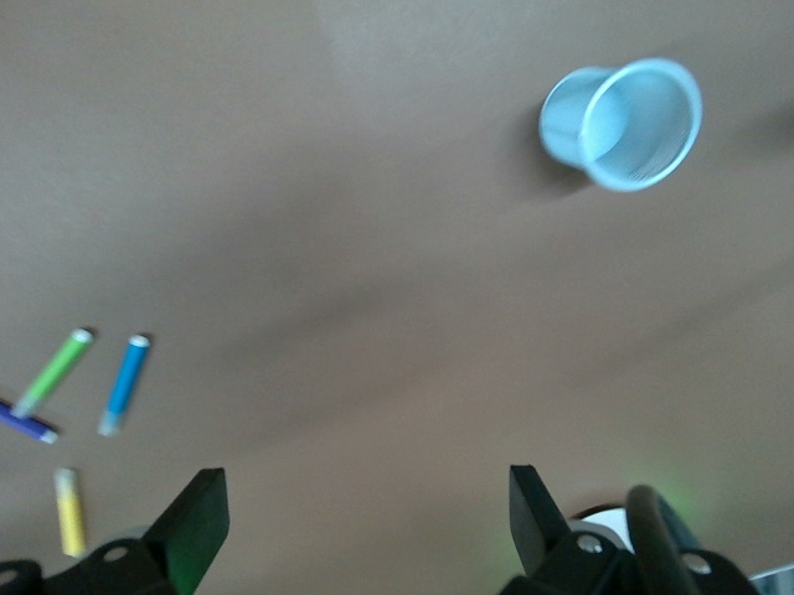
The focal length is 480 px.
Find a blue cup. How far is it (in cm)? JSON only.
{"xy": [622, 124], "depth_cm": 43.2}
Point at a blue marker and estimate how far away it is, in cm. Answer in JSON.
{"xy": [139, 343], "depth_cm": 49.4}
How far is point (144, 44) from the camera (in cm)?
39.2
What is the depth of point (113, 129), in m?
0.417
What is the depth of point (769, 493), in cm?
65.0
